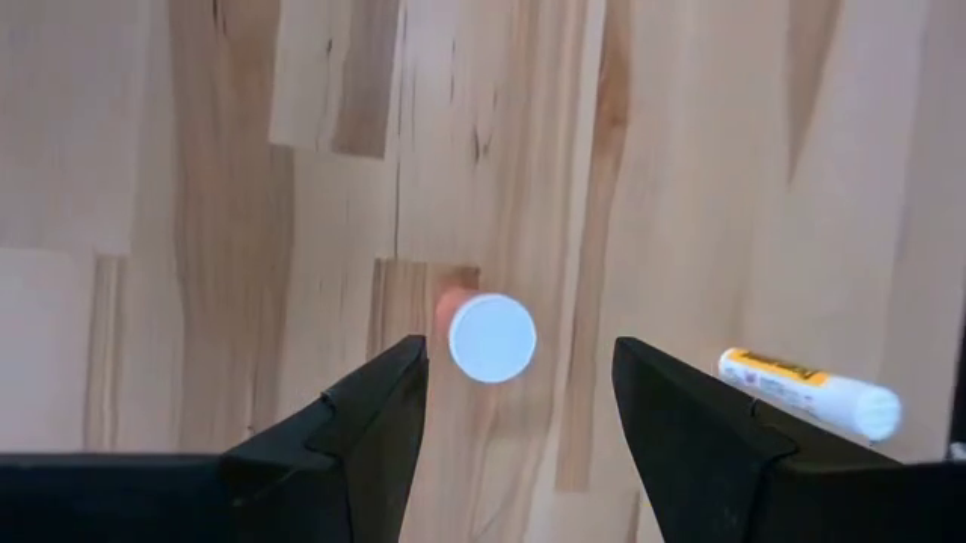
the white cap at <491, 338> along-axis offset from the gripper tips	5.8 centimeters.
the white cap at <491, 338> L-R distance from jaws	Left 0.9 centimeters.
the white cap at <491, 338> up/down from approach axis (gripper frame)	Down 2.4 centimeters.
